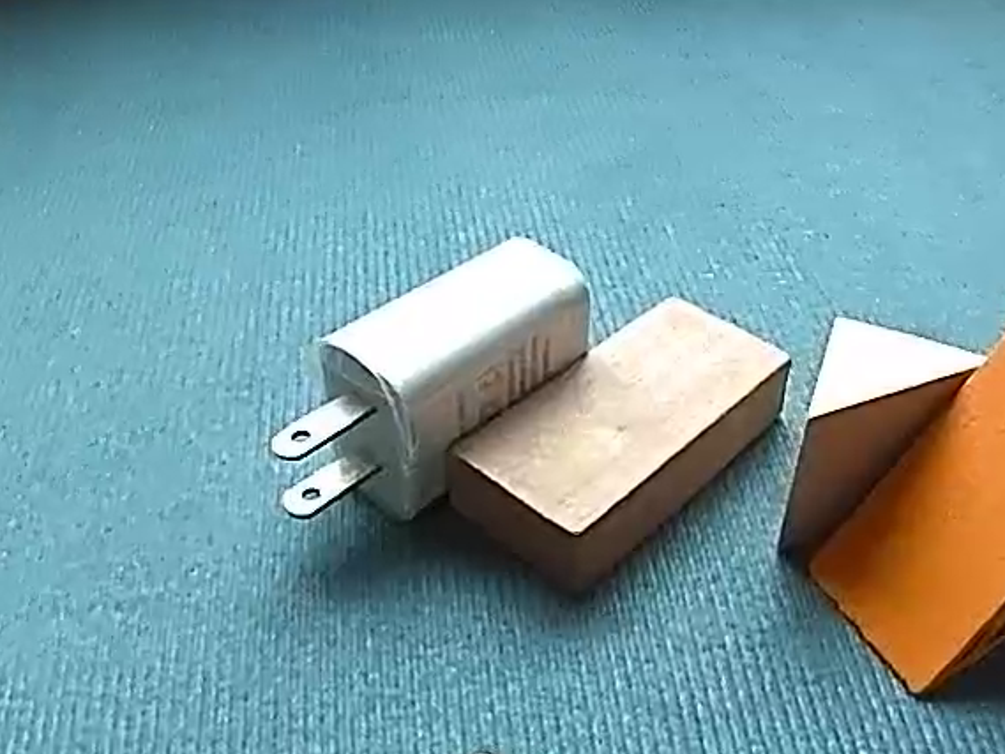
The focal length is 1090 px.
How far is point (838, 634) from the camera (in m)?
0.165
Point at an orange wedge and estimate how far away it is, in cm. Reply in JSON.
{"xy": [993, 521], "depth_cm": 15.3}
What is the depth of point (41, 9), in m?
0.355
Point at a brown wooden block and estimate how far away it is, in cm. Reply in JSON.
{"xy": [622, 442], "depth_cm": 17.3}
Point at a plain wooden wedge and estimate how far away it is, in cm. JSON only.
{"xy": [869, 415], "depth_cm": 15.8}
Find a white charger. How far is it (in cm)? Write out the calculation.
Pixel: (445, 380)
Endpoints: (287, 511), (548, 250)
Size in the image = √((548 - 287)² + (511 - 250)²) = 369 px
Physical size ≈ 6.1 cm
Distance = focal length · physical size / size in the image = 1090 · 6.1 / 369 = 18.0 cm
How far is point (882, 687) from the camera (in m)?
0.157
